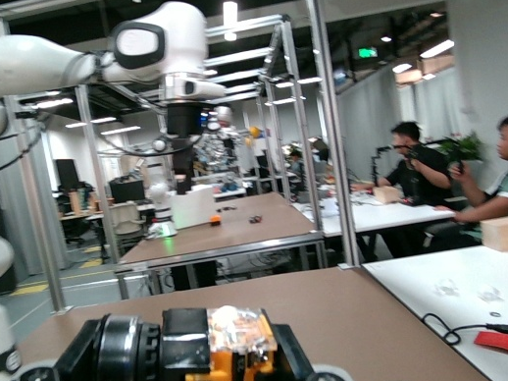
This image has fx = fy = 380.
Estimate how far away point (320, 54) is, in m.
1.325
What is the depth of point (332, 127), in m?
1.348
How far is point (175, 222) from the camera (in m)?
2.873
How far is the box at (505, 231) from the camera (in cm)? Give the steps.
Physical size: about 11.8 cm
Edges: (504, 217), (507, 250)
Apparent size = sqrt((507 - 504)^2 + (250 - 217)^2) = 33 px
Distance from the camera = focal length * physical size / apparent size = 380 * 11.8 / 33 = 135.9 cm
